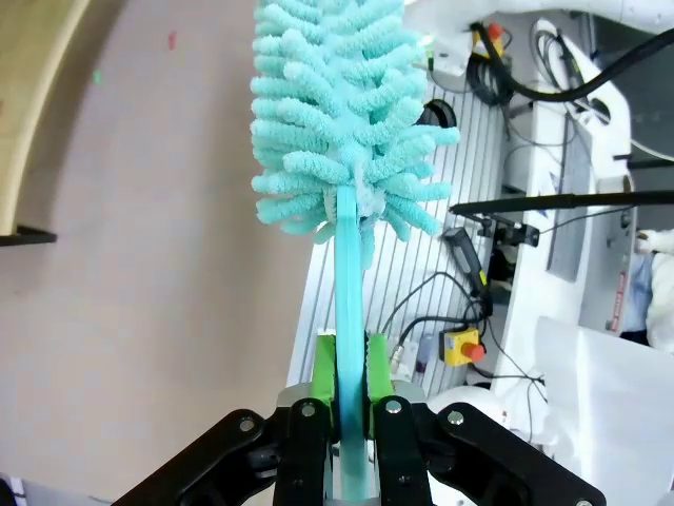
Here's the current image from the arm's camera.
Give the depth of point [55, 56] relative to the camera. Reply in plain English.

I'd say 0.392 metres.

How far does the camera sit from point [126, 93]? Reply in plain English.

It's 0.450 metres away.

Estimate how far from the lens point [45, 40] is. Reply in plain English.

0.383 metres.

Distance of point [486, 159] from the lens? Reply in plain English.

It's about 0.899 metres away.

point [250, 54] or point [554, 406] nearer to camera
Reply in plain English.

The nearer one is point [250, 54].

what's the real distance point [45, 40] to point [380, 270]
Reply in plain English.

I'd say 0.755 metres.

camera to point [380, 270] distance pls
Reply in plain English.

Around 0.788 metres.

